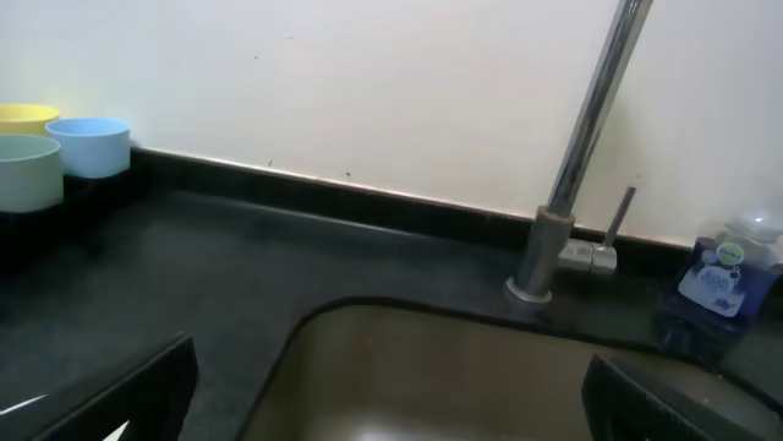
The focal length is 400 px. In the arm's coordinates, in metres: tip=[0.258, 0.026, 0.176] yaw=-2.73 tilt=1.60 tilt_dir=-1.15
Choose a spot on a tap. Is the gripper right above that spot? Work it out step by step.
Tap: pixel (575, 159)
Where the gripper would land: below the image
Gap right in the image: about 0.164 m
Gap up in the image: about 0.278 m
Image right, in the arm's axes = (cos(yaw), sin(yaw)) = (cos(-2.73), sin(-2.73)) = (-0.916, -0.400)
Image up, in the arm's axes = (-sin(yaw), cos(yaw)) = (0.400, -0.916)
Move = gap right * image right + gap up * image up = 0.164 * (-0.916, -0.400) + 0.278 * (0.400, -0.916) = (-0.039, -0.320) m
New position = tip + move = (0.258, 0.026) + (-0.039, -0.320) = (0.219, -0.294) m
Distance to move = sqrt((-0.039)^2 + (-0.320)^2) = 0.322 m
Lined up (within 0.02 m)? 0.322 >= 0.02, so no
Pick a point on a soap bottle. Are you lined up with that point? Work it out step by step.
Soap bottle: pixel (723, 276)
Where the gripper would land: below the image
Gap right in the image: about 0.339 m
Gap up in the image: about 0.264 m
Image right, in the arm's axes = (cos(yaw), sin(yaw)) = (cos(-2.73), sin(-2.73)) = (-0.916, -0.400)
Image up, in the arm's axes = (-sin(yaw), cos(yaw)) = (0.400, -0.916)
Move = gap right * image right + gap up * image up = 0.339 * (-0.916, -0.400) + 0.264 * (0.400, -0.916) = (-0.205, -0.377) m
New position = tip + move = (0.258, 0.026) + (-0.205, -0.377) = (0.053, -0.351) m
Distance to move = sqrt((-0.205)^2 + (-0.377)^2) = 0.429 m
Lined up (within 0.02 m)? 0.429 >= 0.02, so no
